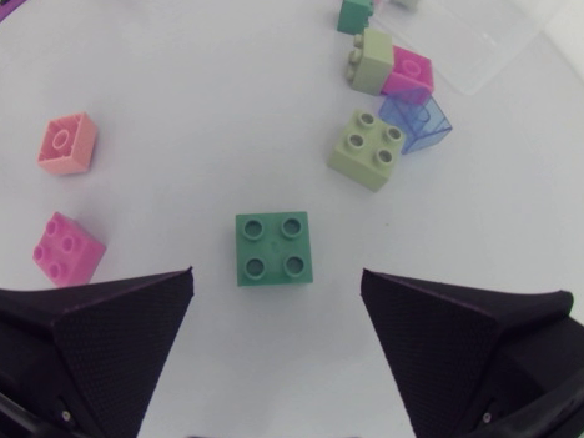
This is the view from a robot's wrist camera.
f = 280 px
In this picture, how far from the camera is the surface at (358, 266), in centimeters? 13.9 cm
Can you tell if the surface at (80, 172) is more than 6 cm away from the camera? Yes
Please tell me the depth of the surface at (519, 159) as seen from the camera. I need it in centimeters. 17.1 cm
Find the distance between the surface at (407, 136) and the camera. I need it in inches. 5.7 in
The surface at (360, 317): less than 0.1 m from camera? No
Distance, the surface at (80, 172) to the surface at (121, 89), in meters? 0.066 m
